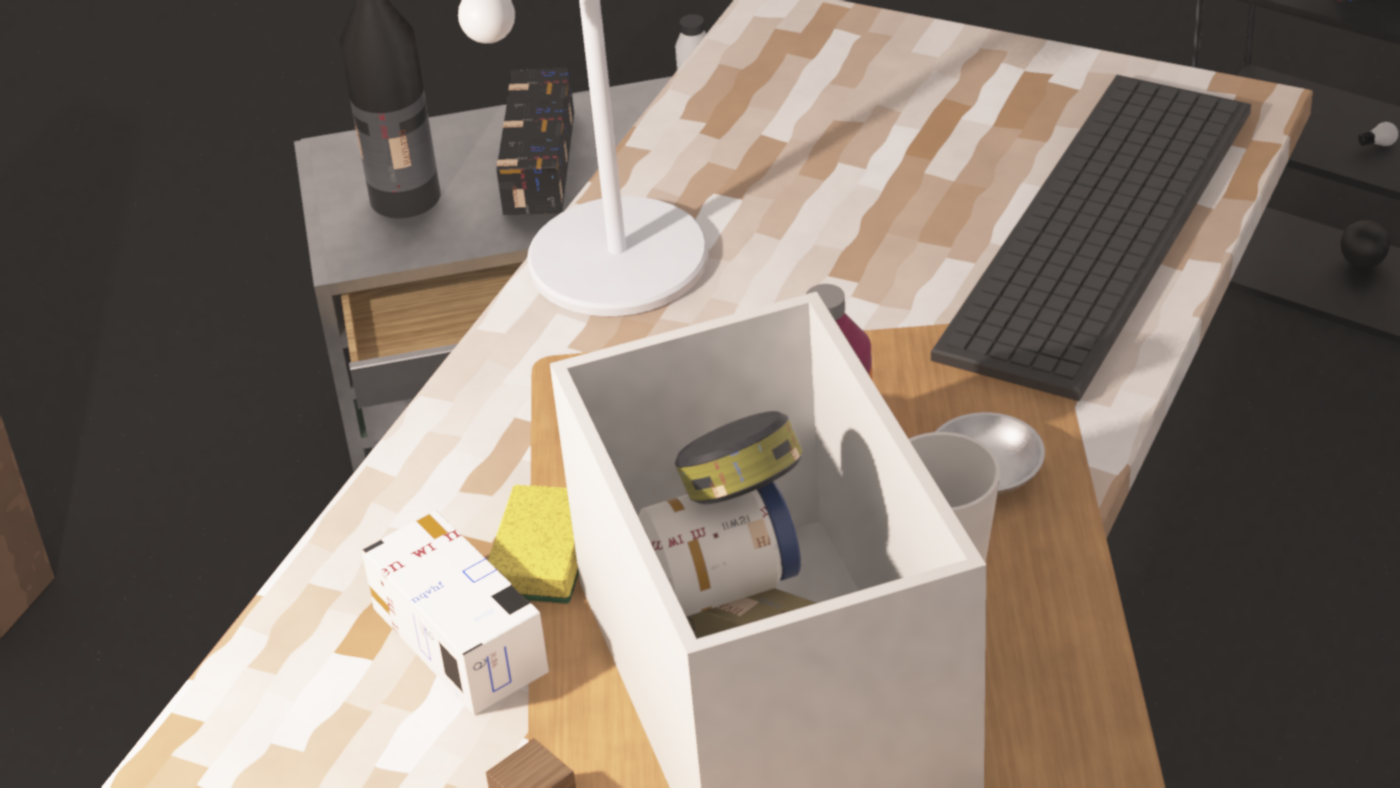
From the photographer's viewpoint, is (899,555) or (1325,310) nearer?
(899,555)

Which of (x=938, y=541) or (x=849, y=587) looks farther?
(x=849, y=587)

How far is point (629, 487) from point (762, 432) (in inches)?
7.02

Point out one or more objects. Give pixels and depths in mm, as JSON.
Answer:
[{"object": "jar", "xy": [723, 546], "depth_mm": 1753}, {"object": "sponge", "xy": [537, 544], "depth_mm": 1922}]

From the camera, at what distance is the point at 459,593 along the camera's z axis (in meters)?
1.838

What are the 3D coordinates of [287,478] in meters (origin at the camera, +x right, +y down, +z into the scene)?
(-0.550, 0.113, 3.390)

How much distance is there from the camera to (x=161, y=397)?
139.16 inches

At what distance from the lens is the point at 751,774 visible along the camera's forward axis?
1656mm

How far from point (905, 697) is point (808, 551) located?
0.289 m

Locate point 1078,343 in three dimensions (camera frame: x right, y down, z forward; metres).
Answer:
(0.309, -0.041, 2.074)

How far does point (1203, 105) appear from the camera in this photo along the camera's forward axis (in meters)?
2.314

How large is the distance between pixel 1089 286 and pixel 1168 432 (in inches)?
49.47

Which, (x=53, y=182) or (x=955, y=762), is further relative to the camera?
(x=53, y=182)

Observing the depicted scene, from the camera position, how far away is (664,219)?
2.244 meters

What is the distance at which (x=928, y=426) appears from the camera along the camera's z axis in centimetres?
203.6

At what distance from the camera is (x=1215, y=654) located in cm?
304.2

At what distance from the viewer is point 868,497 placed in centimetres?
180.1

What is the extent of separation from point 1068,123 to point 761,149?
0.929 feet
